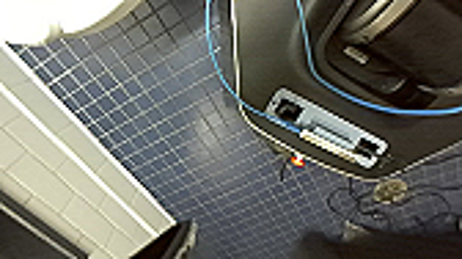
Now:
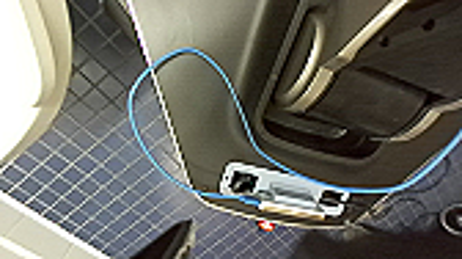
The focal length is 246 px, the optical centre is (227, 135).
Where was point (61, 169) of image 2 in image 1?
[110, 87]
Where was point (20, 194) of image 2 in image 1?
[72, 103]
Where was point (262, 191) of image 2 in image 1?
[304, 123]
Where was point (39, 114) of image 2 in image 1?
out of view
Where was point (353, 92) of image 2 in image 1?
[429, 23]
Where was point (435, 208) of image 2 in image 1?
[458, 210]
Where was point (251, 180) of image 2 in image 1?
[296, 111]
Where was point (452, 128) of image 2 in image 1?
out of view
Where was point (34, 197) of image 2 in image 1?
[82, 108]
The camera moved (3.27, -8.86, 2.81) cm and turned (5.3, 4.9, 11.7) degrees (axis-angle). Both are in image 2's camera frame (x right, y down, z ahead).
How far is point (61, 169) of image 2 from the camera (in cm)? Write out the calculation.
Match in image 1: (110, 87)
Lens distortion: small
Corrected for the turn = (110, 87) rotated by (-5.3, -4.9, -11.7) degrees = (79, 136)
Shift in y = 136 - 169 = -33 px
Pixels from centre = 136 - 135 = 1 px
Depth = (focal length · move down - pixels from centre · move ahead) / shift = (246 · (-8.86) - 1 · 2.81) / (-33) = (-2179.56 - 2.81) / (-33) = -2182.37 / (-33) = 66.1 cm
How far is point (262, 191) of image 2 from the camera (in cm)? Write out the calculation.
Match in image 1: (304, 123)
Lens distortion: small
Corrected for the turn = (304, 123) rotated by (-5.3, -4.9, -11.7) degrees = (280, 133)
Shift in y = 133 - 191 = -58 px
Pixels from centre = 133 - 135 = -2 px
Depth = (focal length · move down - pixels from centre · move ahead) / shift = (246 · (-8.86) - (-2) · 2.81) / (-58) = (-2179.56 - (-5.62)) / (-58) = -2173.94 / (-58) = 37.5 cm
